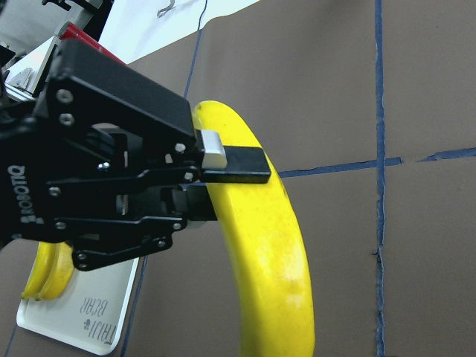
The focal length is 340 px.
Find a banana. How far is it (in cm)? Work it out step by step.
Location: (56, 282)
Opposite edges: (50, 271), (69, 278)
Size in pixels = √((69 − 50)² + (278 − 271)²) = 20 px
Real size ≈ 4.3 cm
Distance from the camera = focal length × real size ÷ size in pixels = 340 × 4.3 ÷ 20 = 73.1 cm
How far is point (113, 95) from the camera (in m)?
0.142
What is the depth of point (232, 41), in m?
0.707
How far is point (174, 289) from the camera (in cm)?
54.2
